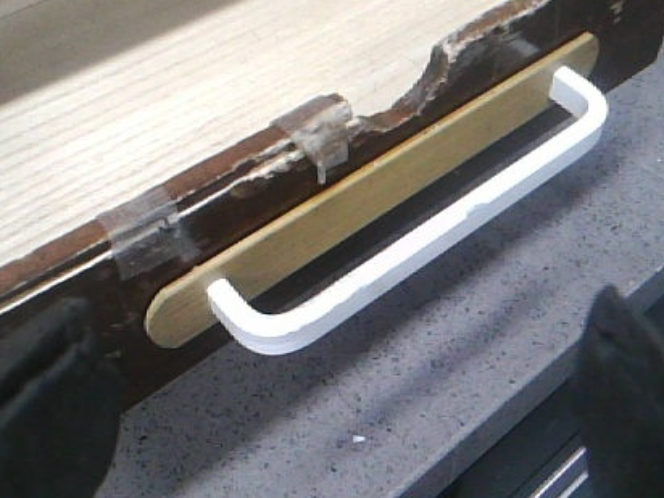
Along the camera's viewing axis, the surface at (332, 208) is 255 mm out.
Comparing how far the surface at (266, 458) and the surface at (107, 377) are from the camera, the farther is the surface at (266, 458).
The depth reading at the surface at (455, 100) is 267 mm.
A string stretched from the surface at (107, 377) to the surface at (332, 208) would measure 154 mm.
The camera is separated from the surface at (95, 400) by 105 mm.
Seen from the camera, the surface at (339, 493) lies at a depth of 359 mm.
